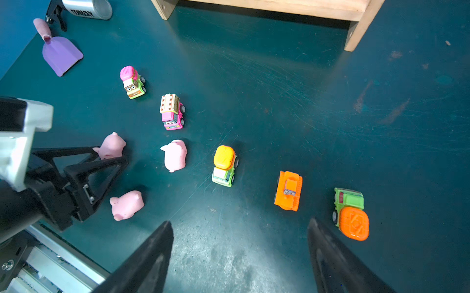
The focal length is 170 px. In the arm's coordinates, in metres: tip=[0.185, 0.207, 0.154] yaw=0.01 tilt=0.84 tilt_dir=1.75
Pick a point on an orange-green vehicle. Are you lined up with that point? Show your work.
Orange-green vehicle: pixel (289, 181)
Where the gripper would land, going straight down: (253, 211)
Error right in the picture ≈ 0.048 m
Error up in the picture ≈ 0.034 m
Picture right, in the arm's axes = (cos(yaw), sin(yaw)) = (cos(0.01), sin(0.01)) = (1.000, 0.010)
Picture up, in the arm's axes = (-sin(yaw), cos(yaw)) = (-0.010, 1.000)
Move = error right · picture right + error up · picture up = 0.048 · (1.000, 0.010) + 0.034 · (-0.010, 1.000) = (0.048, 0.034) m
Goal = tip + move = (0.185, 0.207) + (0.048, 0.034) = (0.233, 0.241) m
Length of the move = √(0.048² + 0.034²) = 0.059 m
Lined up (within 0.02 m)? 0.059 ≥ 0.02, so no
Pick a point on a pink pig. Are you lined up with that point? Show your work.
Pink pig: pixel (126, 204)
Where the gripper would land, going straight down: (253, 211)
Error right in the picture ≈ -0.178 m
Error up in the picture ≈ 0.008 m
Picture right, in the arm's axes = (cos(yaw), sin(yaw)) = (cos(0.01), sin(0.01)) = (1.000, 0.010)
Picture up, in the arm's axes = (-sin(yaw), cos(yaw)) = (-0.010, 1.000)
Move = error right · picture right + error up · picture up = -0.178 · (1.000, 0.010) + 0.008 · (-0.010, 1.000) = (-0.178, 0.006) m
Goal = tip + move = (0.185, 0.207) + (-0.178, 0.006) = (0.007, 0.213) m
Length of the move = √((-0.178)² + 0.006²) = 0.178 m
Lined up (within 0.02 m)? 0.178 ≥ 0.02, so no
